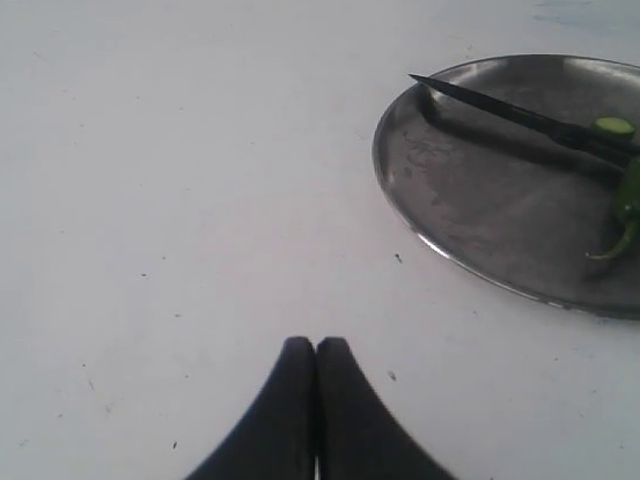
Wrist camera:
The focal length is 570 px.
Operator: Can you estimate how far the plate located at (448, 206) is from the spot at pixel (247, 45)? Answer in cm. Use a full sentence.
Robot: The spot at pixel (247, 45) and the plate located at (448, 206) sit about 25.3 centimetres from each other.
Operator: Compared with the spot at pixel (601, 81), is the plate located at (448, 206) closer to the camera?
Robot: yes
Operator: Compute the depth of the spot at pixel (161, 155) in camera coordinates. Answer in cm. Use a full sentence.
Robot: The spot at pixel (161, 155) lies at roughly 36.4 centimetres from the camera.
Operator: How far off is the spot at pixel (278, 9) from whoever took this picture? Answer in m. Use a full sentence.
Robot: The estimated depth of the spot at pixel (278, 9) from the camera is 0.532 metres.
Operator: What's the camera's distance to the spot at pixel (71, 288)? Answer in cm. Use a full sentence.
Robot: The spot at pixel (71, 288) has a depth from the camera of 28.2 centimetres.
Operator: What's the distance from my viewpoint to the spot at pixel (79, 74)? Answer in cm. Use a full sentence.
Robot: The depth of the spot at pixel (79, 74) is 44.8 centimetres.
